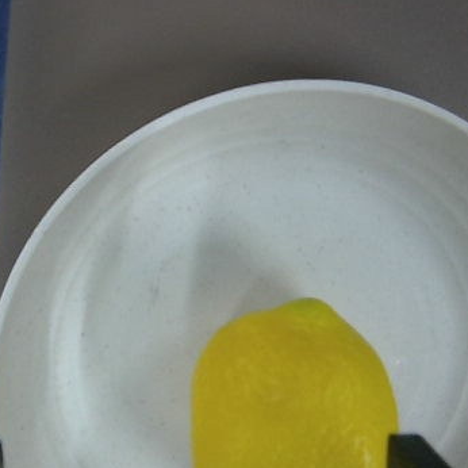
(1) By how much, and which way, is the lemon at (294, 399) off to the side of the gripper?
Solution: Roughly 2.9 centimeters right for the lemon at (294, 399).
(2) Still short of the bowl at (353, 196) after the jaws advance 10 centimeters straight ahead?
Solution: No
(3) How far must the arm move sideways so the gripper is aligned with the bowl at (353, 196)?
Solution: 5.9 centimeters right to line up with the bowl at (353, 196).
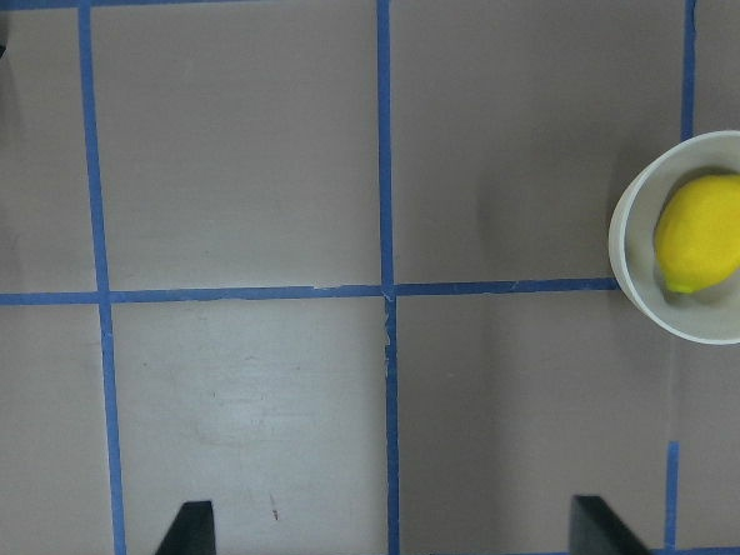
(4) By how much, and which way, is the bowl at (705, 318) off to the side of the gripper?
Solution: Roughly 27.0 centimeters right for the bowl at (705, 318).
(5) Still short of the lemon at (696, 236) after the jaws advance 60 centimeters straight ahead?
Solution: No
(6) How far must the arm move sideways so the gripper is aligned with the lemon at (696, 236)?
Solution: 24.5 centimeters right to line up with the lemon at (696, 236).
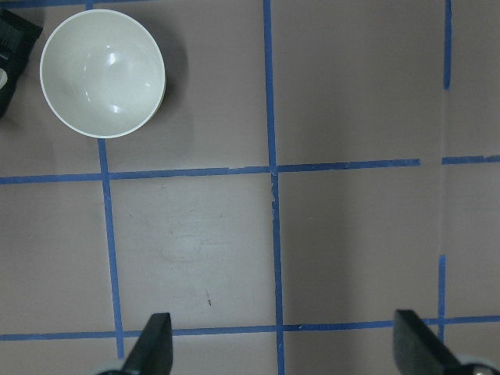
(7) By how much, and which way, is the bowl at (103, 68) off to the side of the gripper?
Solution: Roughly 19.2 centimeters left for the bowl at (103, 68).
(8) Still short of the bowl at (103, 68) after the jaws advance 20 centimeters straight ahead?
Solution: Yes
